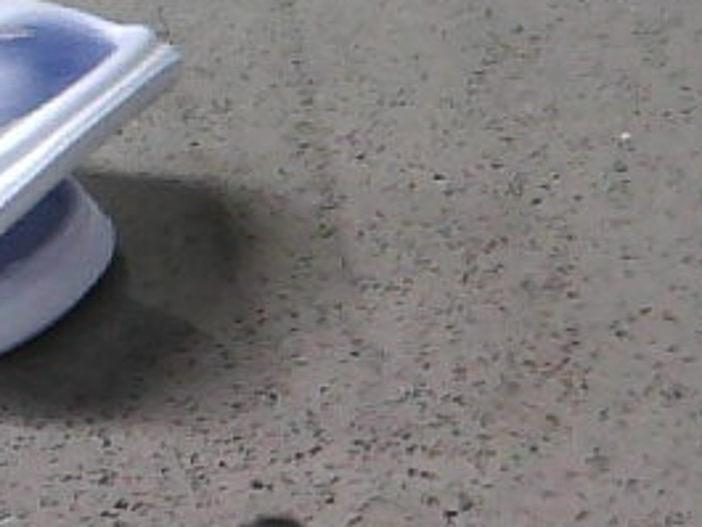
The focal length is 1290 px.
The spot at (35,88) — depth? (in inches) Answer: 12.2
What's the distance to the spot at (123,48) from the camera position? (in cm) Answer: 29.3
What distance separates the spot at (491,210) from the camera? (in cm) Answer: 35.3
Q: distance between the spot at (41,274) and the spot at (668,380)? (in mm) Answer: 157
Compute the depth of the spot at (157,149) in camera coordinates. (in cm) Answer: 41.4
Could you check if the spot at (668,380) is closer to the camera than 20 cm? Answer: No
